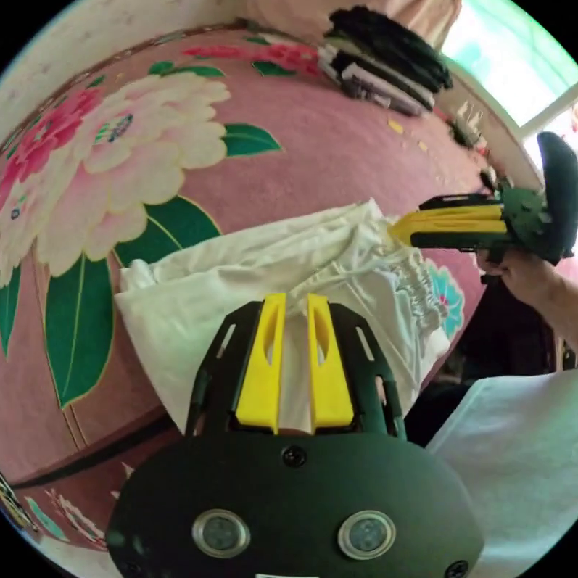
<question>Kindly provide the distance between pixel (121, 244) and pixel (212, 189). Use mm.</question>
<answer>130 millimeters</answer>
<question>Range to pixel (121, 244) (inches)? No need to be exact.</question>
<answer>8 inches</answer>
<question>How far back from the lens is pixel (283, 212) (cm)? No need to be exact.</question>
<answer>24 centimeters</answer>
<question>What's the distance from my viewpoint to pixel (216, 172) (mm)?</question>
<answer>240 millimeters</answer>
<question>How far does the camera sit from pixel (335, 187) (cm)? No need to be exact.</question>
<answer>27 centimeters</answer>
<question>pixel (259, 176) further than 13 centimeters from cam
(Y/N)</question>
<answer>Y</answer>
